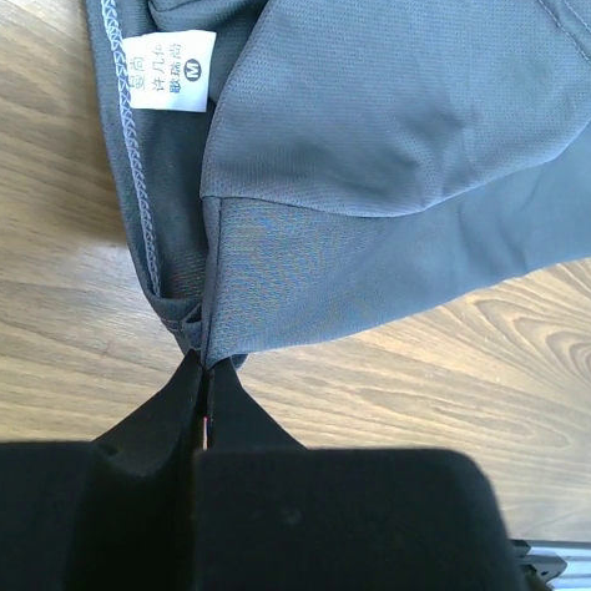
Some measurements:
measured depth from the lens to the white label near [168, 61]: 6.3 inches
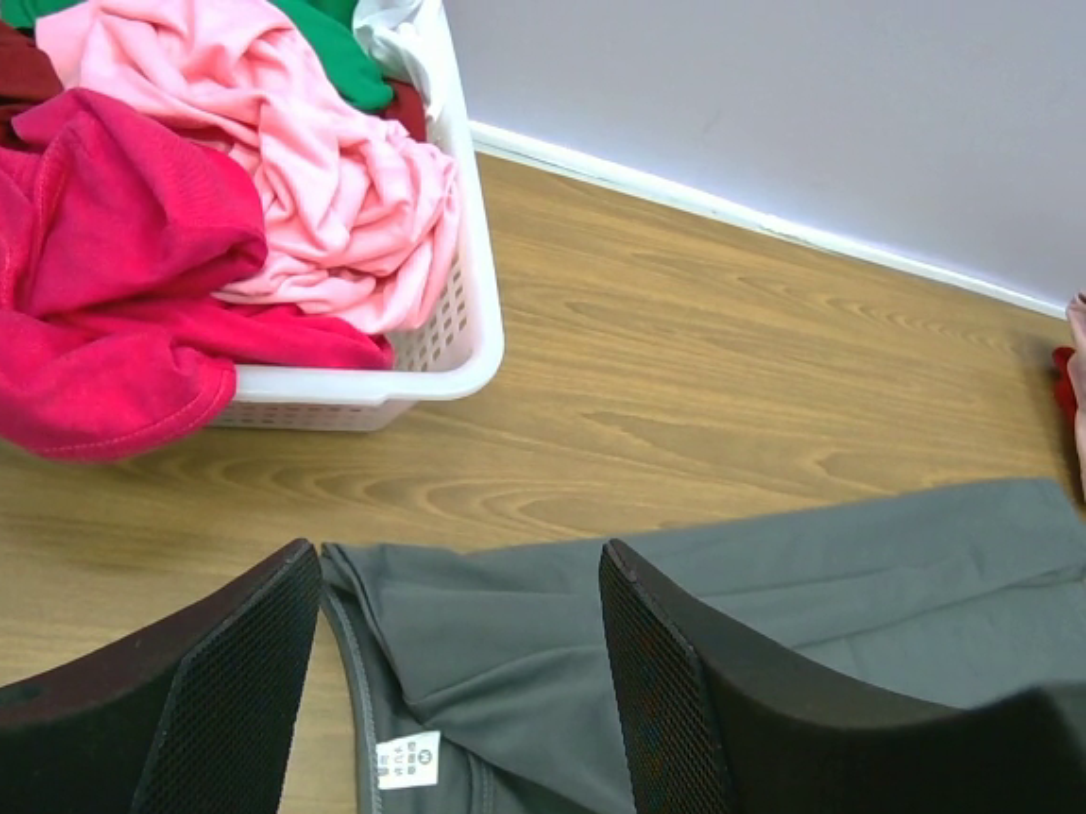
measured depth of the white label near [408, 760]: 13.9 inches
